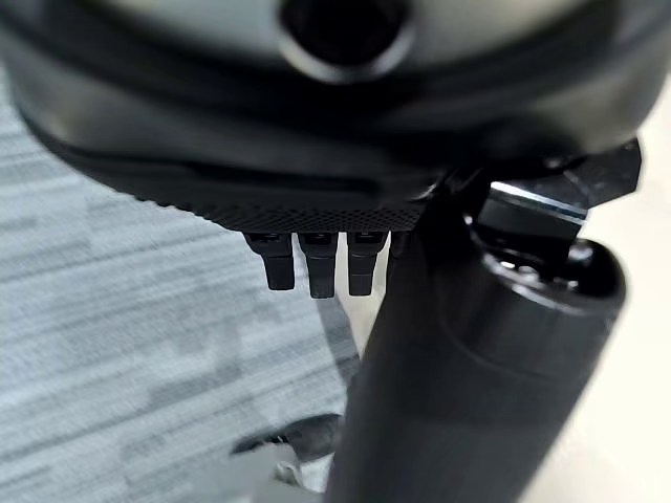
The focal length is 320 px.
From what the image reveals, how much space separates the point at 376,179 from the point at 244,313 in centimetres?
61.8

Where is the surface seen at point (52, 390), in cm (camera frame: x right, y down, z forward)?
(-52.4, 22.3, 55.5)

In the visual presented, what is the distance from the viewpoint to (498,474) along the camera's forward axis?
66mm

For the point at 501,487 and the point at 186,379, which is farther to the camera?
the point at 186,379

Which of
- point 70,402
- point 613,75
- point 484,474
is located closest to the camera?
point 613,75

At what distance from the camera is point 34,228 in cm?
64.7

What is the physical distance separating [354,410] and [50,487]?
2.411 ft

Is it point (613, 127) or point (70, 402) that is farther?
point (70, 402)

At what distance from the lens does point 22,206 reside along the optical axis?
0.66 metres

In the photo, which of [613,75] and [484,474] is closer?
[613,75]

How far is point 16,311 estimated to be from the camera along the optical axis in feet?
1.94

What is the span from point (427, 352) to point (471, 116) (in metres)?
0.04

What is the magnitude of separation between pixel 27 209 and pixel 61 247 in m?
0.12

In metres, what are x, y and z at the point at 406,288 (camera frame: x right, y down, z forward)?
(0.012, 0.005, 0.069)

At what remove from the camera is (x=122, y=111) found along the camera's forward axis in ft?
0.17

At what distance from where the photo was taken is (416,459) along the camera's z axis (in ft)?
0.23

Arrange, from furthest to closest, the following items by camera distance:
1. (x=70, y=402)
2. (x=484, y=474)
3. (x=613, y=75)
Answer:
(x=70, y=402)
(x=484, y=474)
(x=613, y=75)

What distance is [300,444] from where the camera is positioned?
55.0 centimetres

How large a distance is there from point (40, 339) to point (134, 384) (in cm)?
19.8

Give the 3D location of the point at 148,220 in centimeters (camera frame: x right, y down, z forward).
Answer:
(-42.4, -9.1, 66.7)

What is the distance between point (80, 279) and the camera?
24.49 inches

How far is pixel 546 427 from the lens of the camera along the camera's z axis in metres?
0.06

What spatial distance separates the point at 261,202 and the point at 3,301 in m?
0.83
